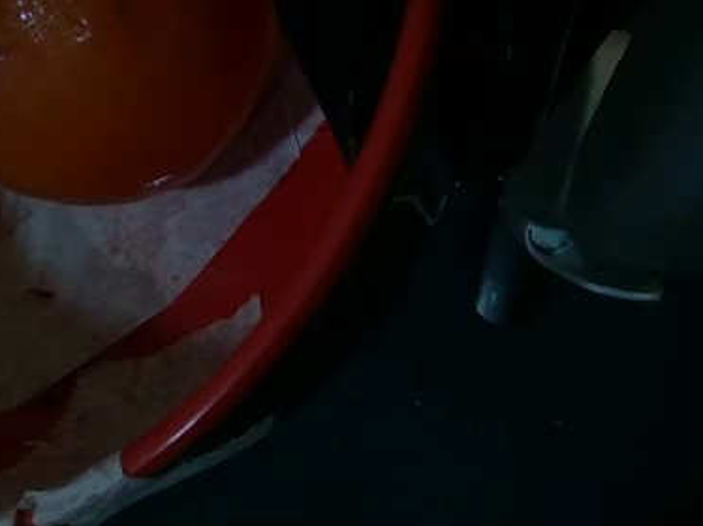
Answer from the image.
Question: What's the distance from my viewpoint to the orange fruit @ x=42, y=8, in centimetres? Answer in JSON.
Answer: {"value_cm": 9.7}

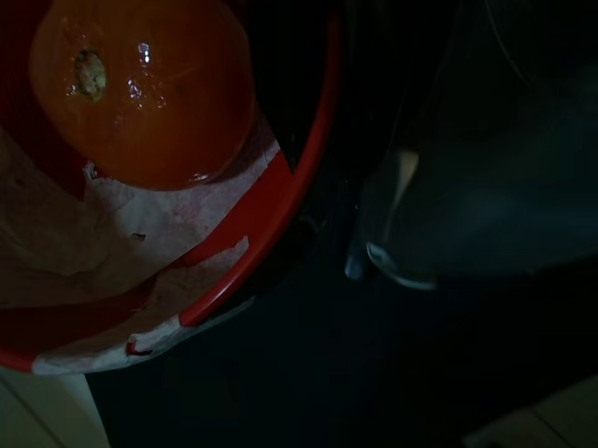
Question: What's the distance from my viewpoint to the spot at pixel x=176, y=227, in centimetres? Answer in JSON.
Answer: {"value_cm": 14.2}

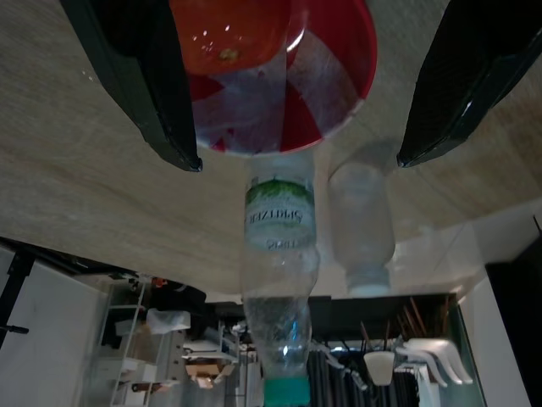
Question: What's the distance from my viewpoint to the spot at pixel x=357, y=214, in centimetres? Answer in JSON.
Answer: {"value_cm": 33.2}

